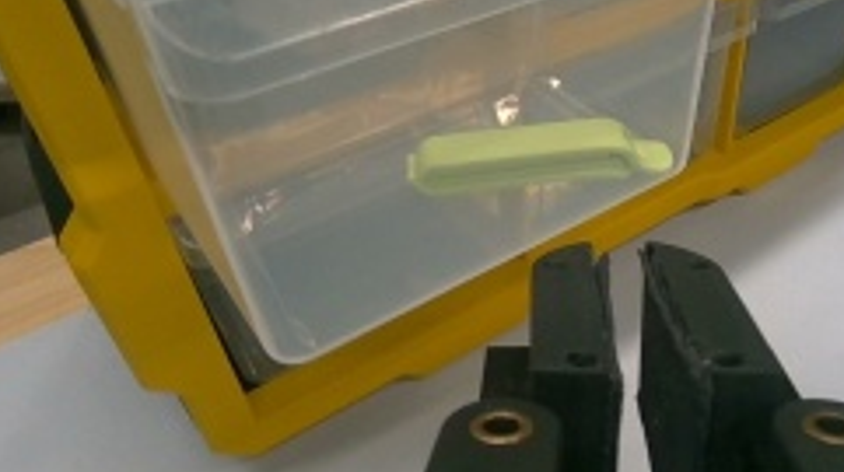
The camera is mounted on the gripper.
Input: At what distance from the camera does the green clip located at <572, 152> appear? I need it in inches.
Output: 6.5
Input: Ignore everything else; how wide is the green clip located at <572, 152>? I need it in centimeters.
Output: 1.2
